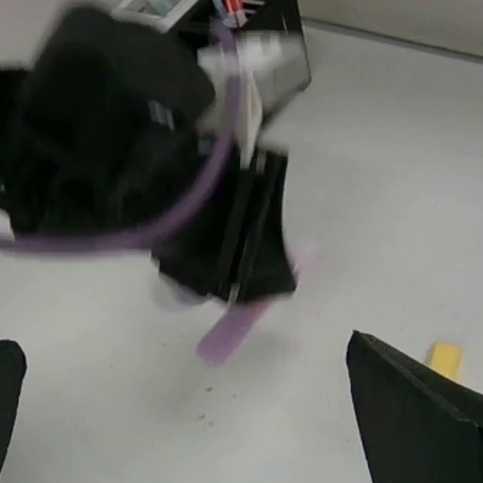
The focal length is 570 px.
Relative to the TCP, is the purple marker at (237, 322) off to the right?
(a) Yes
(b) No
a
